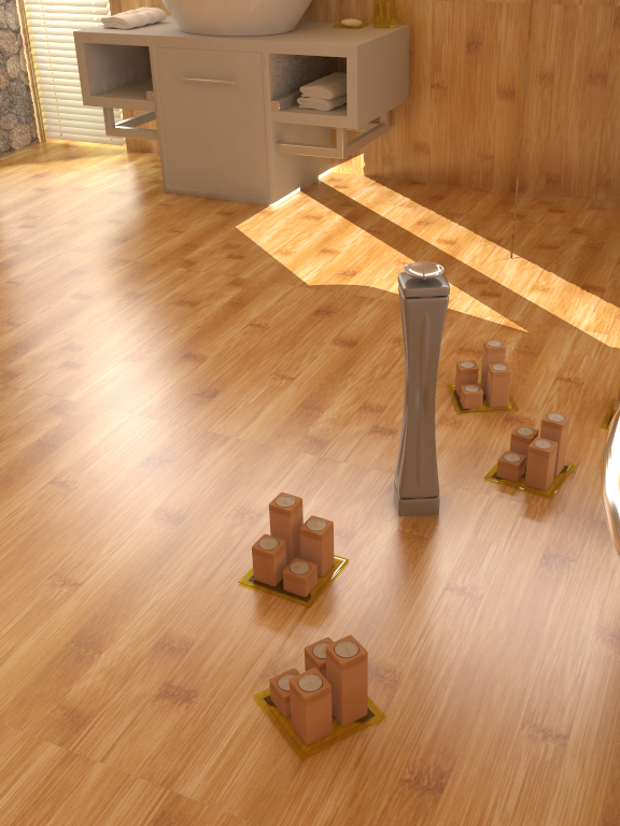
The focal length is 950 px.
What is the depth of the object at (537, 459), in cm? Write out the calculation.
Edges: (565, 416), (519, 488)
Physical span ≈ 16.9 cm
Span in pixels = √((565 − 519)² + (488 − 416)²) = 85 px
Distance = focal length × physical span ÷ span in pixels = 950 × 16.9 ÷ 85 = 188.9 cm
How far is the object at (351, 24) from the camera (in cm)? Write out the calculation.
Edges: (334, 24), (364, 25)
Physical span ≈ 10.8 cm
Span in pixels = √((364 − 334)² + (25 − 24)²) = 30 px
Distance = focal length × physical span ÷ span in pixels = 950 × 10.8 ÷ 30 = 342.0 cm
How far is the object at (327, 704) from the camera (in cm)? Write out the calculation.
Edges: (258, 705), (367, 653)
Physical span ≈ 17.2 cm
Span in pixels = √((367 − 258)² + (705 − 653)²) = 121 px
Distance = focal length × physical span ÷ span in pixels = 950 × 17.2 ÷ 121 = 135.0 cm
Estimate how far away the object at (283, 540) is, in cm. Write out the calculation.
Edges: (301, 498), (266, 592)
Physical span ≈ 17.2 cm
Span in pixels = √((301 − 266)² + (592 − 498)²) = 100 px
Distance = focal length × physical span ÷ span in pixels = 950 × 17.2 ÷ 100 = 163.4 cm
